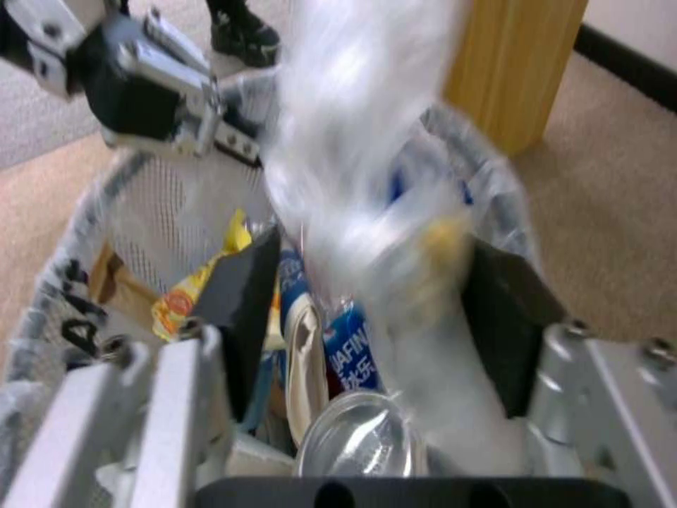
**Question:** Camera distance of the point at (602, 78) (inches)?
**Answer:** 31

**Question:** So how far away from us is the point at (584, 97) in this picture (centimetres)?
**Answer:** 78

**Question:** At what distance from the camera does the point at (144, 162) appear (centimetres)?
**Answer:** 20

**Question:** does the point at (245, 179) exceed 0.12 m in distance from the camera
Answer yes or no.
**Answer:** yes

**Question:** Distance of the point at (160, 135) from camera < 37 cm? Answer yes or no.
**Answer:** yes

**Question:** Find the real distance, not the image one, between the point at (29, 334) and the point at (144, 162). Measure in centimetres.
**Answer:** 9

